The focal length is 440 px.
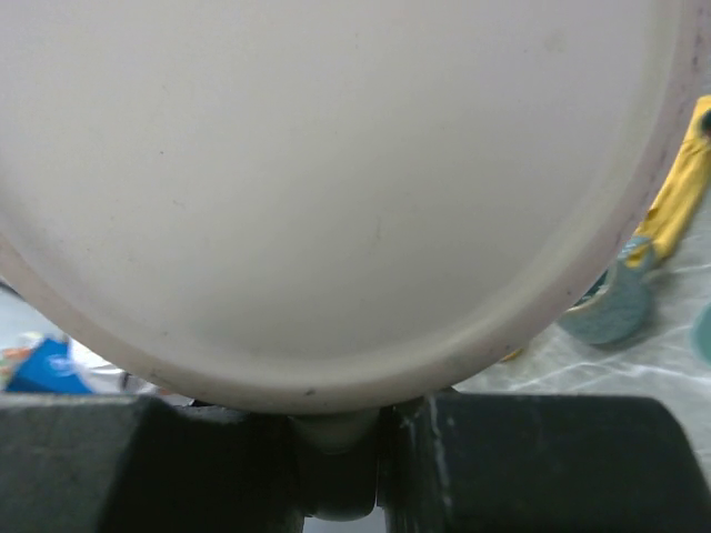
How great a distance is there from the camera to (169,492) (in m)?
0.03

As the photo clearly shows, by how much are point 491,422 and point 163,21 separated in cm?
6.9

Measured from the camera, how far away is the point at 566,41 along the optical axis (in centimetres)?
6.1

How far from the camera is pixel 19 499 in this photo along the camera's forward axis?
3.0 centimetres

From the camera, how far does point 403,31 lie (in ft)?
0.20

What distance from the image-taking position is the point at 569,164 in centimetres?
6.2

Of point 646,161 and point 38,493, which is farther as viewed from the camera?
point 646,161

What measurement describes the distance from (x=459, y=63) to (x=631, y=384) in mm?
530

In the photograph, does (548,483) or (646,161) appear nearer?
(548,483)

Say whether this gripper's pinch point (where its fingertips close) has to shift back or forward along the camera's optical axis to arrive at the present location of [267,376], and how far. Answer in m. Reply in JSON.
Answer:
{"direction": "back", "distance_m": 0.087}

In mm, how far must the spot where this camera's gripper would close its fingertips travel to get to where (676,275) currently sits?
522

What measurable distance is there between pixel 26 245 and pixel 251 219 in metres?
0.03

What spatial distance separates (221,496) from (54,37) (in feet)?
0.23

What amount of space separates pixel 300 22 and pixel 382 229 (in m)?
0.03

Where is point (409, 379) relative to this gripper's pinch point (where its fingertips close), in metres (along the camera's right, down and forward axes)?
(0.012, -0.002, -0.087)

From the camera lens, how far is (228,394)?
0.06 m

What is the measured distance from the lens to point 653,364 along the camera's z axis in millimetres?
474

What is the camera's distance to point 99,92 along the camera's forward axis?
6.3cm

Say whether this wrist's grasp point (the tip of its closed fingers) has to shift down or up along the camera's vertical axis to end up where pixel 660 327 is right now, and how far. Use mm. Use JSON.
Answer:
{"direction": "down", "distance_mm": 53}

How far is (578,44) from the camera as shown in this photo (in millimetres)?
61

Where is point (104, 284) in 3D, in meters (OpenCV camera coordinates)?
(-0.038, 0.003, 0.063)

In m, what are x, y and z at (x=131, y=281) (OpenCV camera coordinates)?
(-0.034, 0.003, 0.063)

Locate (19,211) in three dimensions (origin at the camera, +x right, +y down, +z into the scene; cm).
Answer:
(-5.0, -0.8, 6.3)
